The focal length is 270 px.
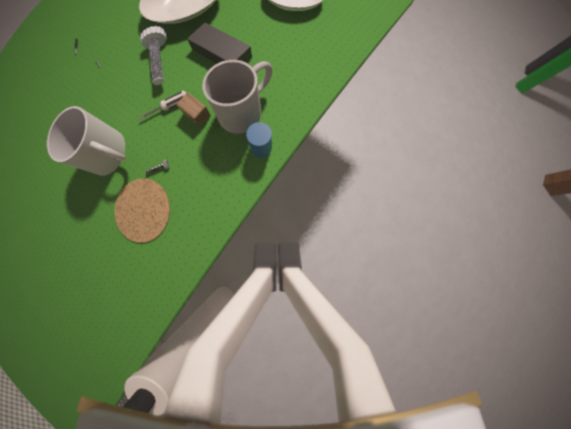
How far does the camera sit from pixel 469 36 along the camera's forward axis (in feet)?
4.215

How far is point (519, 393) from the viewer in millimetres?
1171

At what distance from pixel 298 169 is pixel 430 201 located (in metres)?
0.664

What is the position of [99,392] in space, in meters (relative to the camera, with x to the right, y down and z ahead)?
(-0.367, 0.356, 0.372)

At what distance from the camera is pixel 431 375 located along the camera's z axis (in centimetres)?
115.9

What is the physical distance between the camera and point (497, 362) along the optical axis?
1176 mm

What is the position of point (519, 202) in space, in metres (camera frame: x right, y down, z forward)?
(1.425, -0.082, 1.231)

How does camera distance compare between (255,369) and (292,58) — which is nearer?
(292,58)

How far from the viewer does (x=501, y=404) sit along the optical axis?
3.813ft

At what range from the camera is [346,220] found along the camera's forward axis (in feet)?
3.883

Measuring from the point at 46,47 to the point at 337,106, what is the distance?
1.170 meters

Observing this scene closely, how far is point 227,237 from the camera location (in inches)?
15.69

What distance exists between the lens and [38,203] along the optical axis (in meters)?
0.387

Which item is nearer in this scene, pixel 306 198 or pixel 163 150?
pixel 163 150

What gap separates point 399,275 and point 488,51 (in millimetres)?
1665

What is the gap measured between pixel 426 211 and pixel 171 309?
1.196m

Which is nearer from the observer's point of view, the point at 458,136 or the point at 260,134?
the point at 260,134
